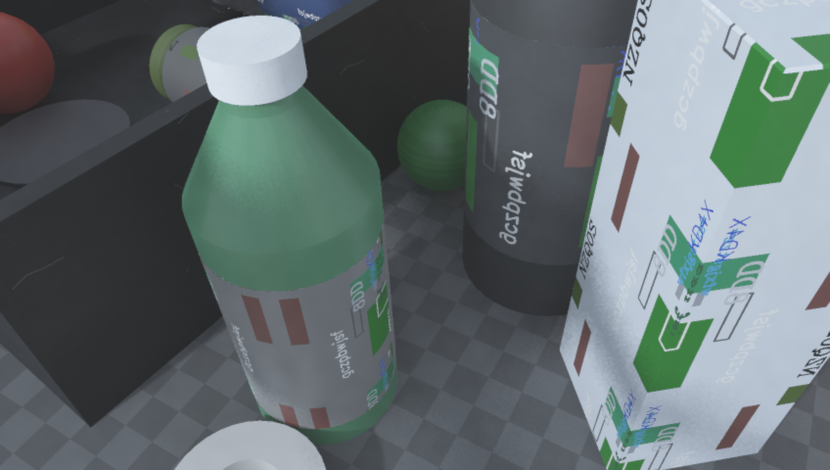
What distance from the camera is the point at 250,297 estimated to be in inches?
8.48

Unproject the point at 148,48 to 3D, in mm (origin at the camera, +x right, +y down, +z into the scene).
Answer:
(-235, -164, 554)

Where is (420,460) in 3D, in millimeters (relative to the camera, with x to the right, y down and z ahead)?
(2, 100, 280)

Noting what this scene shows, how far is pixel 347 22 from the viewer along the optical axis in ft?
1.074

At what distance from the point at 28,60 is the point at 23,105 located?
3.5 centimetres

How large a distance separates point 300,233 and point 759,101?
0.427ft

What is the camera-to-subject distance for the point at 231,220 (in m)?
0.198

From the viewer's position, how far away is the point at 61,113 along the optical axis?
1.564 feet

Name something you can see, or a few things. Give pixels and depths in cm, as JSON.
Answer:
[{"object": "bottle", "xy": [292, 236], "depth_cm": 19.8}, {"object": "coaster", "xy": [55, 137], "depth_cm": 45.4}]

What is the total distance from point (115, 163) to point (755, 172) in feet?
0.734

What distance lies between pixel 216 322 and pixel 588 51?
232 millimetres

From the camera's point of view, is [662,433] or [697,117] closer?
[697,117]

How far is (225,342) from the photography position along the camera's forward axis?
329mm

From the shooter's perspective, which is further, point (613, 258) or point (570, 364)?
point (570, 364)

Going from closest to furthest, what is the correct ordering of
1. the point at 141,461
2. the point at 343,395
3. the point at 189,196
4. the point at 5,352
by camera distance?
the point at 189,196 < the point at 343,395 < the point at 141,461 < the point at 5,352

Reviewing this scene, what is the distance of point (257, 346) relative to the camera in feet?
0.780

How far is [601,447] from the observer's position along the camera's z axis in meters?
0.277

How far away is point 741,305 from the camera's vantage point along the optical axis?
0.633 feet
